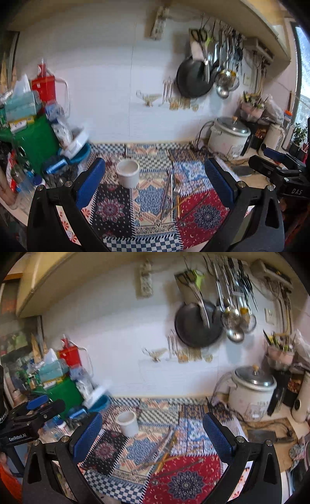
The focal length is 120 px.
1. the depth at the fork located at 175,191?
About 43 centimetres.
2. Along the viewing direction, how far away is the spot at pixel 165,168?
56 centimetres or so.
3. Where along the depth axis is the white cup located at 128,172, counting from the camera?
That's 45 centimetres.
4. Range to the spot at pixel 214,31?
Around 48 centimetres.
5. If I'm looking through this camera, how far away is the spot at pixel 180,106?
66 centimetres, roughly.
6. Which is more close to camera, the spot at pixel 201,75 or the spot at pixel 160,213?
The spot at pixel 160,213 is nearer.
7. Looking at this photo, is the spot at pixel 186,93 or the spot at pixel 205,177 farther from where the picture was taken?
The spot at pixel 186,93 lies farther out.
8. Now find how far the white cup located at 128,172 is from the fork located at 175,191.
roughly 21 centimetres
